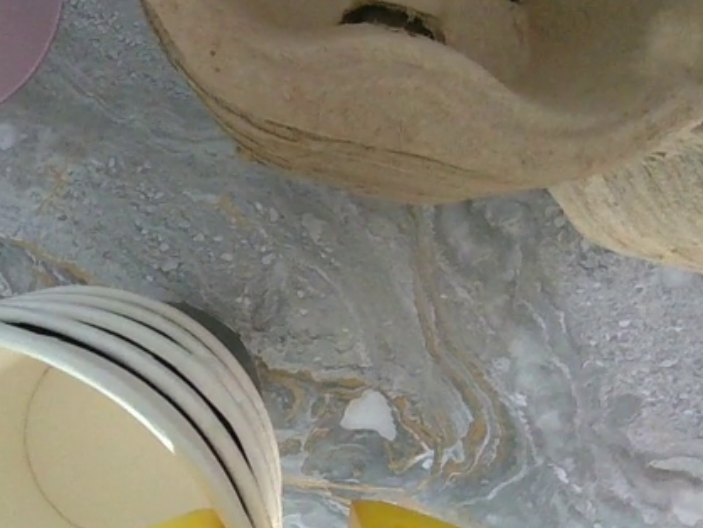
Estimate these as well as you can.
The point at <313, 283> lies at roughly 10 in from the camera.
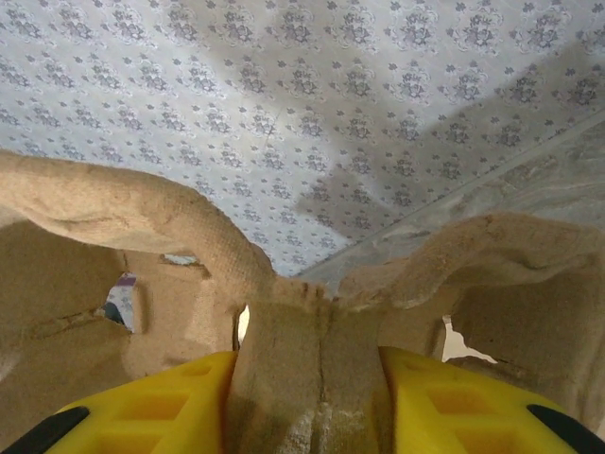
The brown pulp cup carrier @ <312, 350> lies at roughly 3 in from the camera.
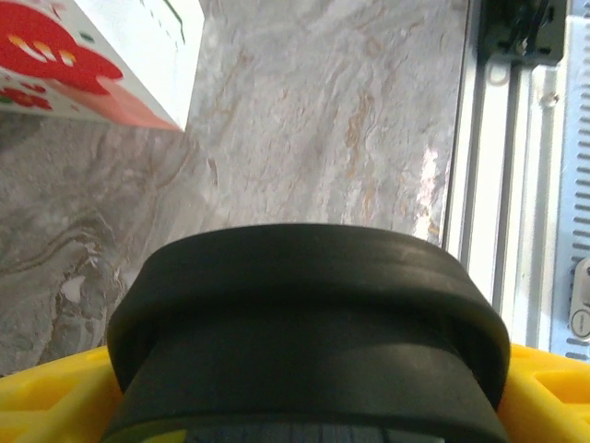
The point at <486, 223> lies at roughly 12 in from the camera.
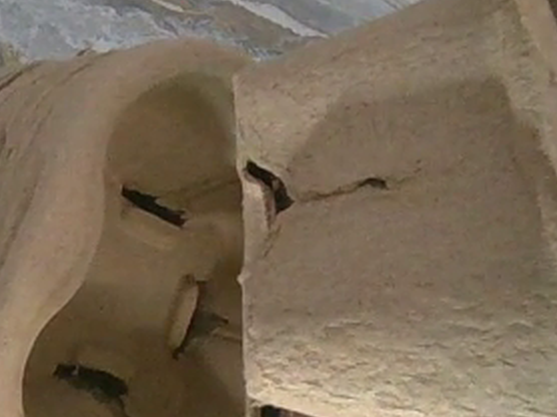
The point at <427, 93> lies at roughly 5 in from the camera.
